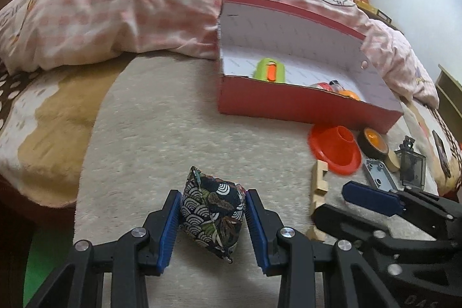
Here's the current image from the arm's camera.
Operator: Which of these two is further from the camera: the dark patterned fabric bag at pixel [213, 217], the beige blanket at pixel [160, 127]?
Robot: the beige blanket
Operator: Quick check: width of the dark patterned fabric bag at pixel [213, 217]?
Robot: 3.4 cm
